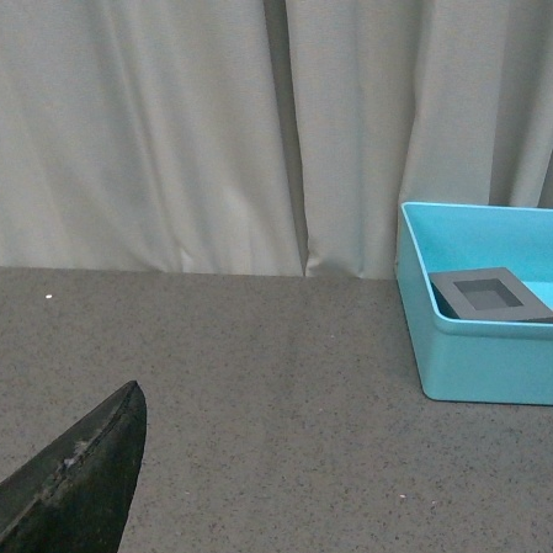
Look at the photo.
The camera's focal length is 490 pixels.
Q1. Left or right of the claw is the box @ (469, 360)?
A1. right

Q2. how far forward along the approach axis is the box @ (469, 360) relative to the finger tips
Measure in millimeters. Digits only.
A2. 264

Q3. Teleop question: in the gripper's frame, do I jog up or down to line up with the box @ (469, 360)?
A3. down

